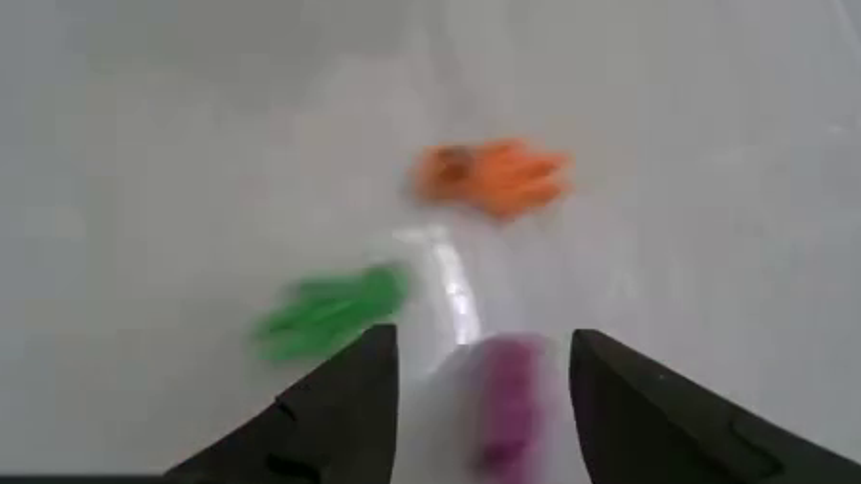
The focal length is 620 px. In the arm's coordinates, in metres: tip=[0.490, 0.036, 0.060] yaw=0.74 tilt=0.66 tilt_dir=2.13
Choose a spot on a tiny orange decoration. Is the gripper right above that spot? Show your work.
Tiny orange decoration: at (502, 176)
Spot straight below the gripper: (463, 367)
Gap right in the picture ≈ 0.008 m
Gap up in the picture ≈ 0.043 m
Picture right, in the arm's axes = (cos(yaw), sin(yaw)) = (cos(0.74), sin(0.74)) = (0.738, 0.674)
Picture up, in the arm's axes = (-sin(yaw), cos(yaw)) = (-0.674, 0.738)
Move = gap right × picture right + gap up × picture up = 0.008 × (0.738, 0.674) + 0.043 × (-0.674, 0.738) = (-0.023, 0.037) m
Target = tip + move = (0.490, 0.036) + (-0.023, 0.037) = (0.467, 0.073) m
Length of the move = √((-0.023)² + 0.037²) = 0.044 m
Lined up (within 0.02 m)? 0.044 ≥ 0.02, so no
